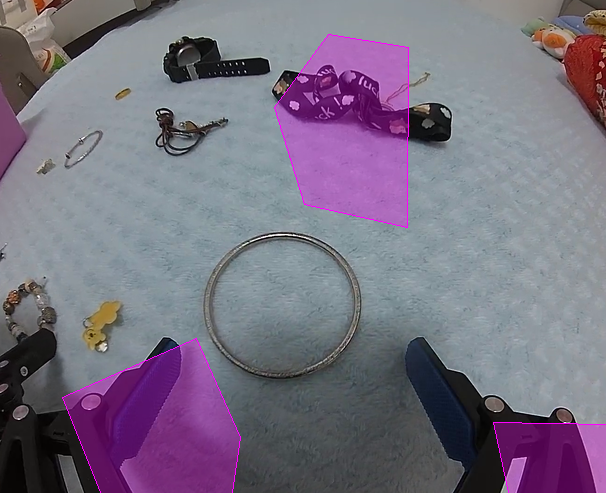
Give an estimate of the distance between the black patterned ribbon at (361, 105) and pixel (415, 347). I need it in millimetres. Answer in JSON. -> {"result_mm": 155}
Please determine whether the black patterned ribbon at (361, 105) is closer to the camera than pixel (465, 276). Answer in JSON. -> {"result": false}
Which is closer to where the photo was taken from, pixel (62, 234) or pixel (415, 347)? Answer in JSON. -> {"result": "pixel (415, 347)"}
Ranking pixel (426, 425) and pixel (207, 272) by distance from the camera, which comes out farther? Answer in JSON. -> {"result": "pixel (207, 272)"}
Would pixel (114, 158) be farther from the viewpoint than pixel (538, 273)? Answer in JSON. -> {"result": true}
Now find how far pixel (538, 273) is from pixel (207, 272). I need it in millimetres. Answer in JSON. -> {"result_mm": 187}
